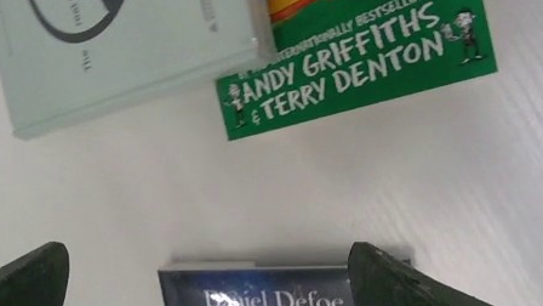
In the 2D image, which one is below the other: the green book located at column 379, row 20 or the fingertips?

the fingertips

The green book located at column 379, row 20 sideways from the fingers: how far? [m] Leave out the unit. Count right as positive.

+0.08

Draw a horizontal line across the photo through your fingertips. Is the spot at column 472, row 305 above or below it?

below

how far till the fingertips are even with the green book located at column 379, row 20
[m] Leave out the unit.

0.11

